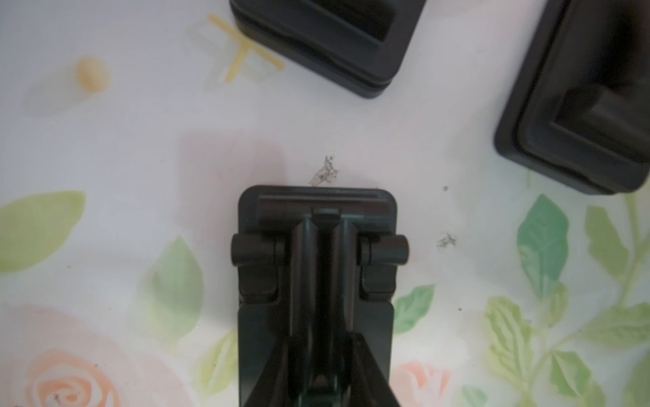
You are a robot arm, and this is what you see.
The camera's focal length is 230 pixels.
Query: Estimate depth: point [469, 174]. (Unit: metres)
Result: 0.111 m
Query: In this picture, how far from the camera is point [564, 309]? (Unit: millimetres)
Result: 127 mm
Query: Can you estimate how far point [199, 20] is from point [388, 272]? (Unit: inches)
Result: 4.8 in
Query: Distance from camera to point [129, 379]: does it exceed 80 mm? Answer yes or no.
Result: yes
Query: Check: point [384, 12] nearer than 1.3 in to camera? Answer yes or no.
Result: no
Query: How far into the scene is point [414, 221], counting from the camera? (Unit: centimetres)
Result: 11.2 cm
